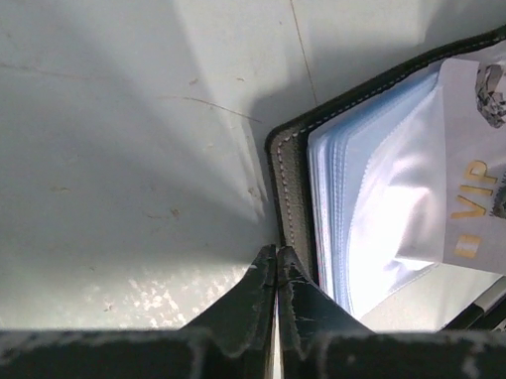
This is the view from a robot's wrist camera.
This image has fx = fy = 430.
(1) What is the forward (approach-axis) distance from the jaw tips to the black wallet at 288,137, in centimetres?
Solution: Roughly 1.5cm.
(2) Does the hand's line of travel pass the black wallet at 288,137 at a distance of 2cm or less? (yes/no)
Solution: no
